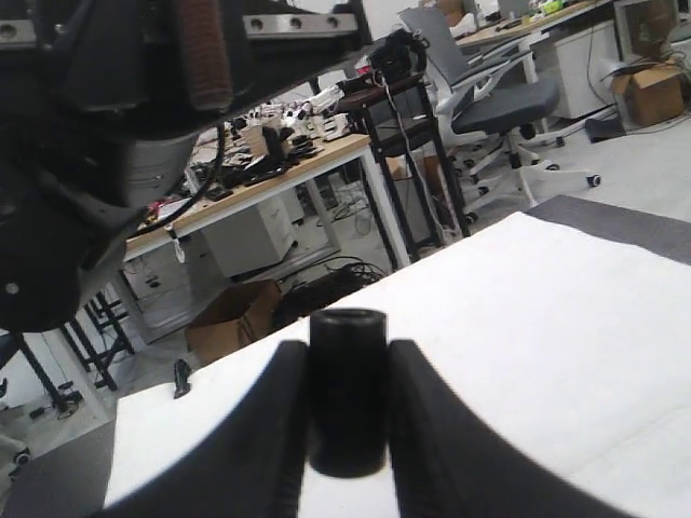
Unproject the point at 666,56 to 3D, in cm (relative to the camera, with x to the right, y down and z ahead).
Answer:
(188.0, -104.8, 312.8)

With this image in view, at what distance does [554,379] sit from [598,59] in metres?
3.468

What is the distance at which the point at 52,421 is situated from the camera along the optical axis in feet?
8.231

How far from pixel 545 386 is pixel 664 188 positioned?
7.421 ft

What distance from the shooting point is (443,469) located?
0.070m

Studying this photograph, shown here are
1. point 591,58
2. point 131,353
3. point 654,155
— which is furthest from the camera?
point 591,58

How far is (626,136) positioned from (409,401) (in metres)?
3.403

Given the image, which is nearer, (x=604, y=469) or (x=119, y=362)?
(x=604, y=469)

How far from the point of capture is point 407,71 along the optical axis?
2.067m

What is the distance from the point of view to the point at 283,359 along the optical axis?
10.5 centimetres

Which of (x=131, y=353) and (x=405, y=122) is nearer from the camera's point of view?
(x=405, y=122)

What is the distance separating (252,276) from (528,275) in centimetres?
278.8

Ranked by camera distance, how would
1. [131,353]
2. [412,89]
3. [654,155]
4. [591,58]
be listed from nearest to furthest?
[412,89]
[654,155]
[131,353]
[591,58]

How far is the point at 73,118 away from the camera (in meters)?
0.150

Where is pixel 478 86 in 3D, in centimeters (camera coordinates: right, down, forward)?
(69.4, -77.8, 278.5)

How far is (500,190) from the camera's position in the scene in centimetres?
290.1

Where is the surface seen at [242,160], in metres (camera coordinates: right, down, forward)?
(-0.440, -0.315, 2.229)

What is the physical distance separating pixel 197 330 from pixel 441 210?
1.321 metres

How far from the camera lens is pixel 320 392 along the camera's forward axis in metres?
0.108

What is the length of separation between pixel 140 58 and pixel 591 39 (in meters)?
3.723

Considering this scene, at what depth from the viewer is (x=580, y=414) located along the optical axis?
391 millimetres

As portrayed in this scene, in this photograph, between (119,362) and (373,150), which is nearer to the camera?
(373,150)

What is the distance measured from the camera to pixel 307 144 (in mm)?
1964
